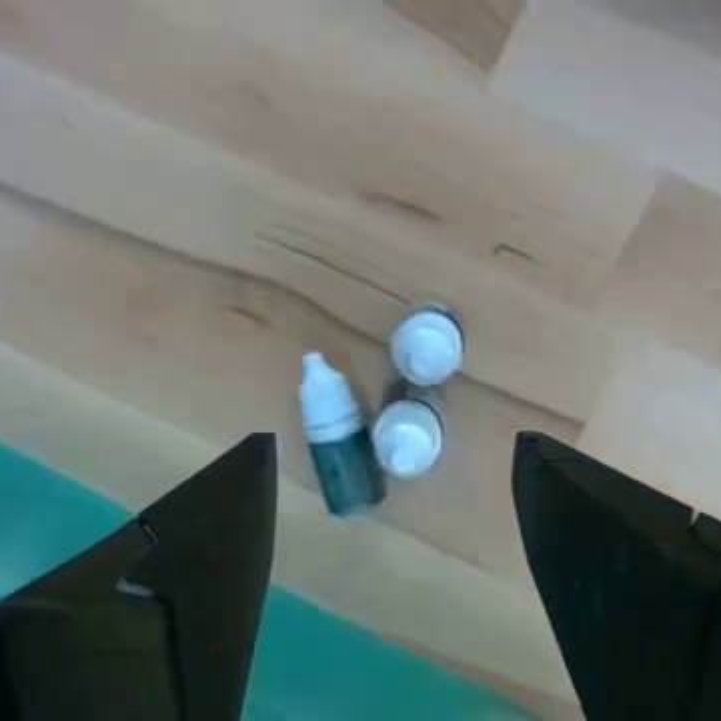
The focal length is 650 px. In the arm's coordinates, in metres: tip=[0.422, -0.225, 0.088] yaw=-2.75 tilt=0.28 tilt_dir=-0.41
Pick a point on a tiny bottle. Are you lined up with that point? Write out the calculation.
Tiny bottle: pixel (411, 421)
Where the gripper would land: (431, 398)
Offset right in the image ≈ -0.005 m
Offset up in the image ≈ -0.007 m
Image right, in the arm's axes = (cos(yaw), sin(yaw)) = (cos(-2.75), sin(-2.75)) = (-0.924, -0.382)
Image up, in the arm's axes = (-sin(yaw), cos(yaw)) = (0.382, -0.924)
Move = offset right × image right + offset up × image up = -0.005 × (-0.924, -0.382) + (-0.007) × (0.382, -0.924) = (0.002, 0.008) m
Goal = tip + move = (0.422, -0.225) + (0.002, 0.008) = (0.424, -0.217) m
Length of the move = √(0.002² + 0.008²) = 0.008 m
Lined up (within 0.02 m)? 0.008 < 0.02, so yes
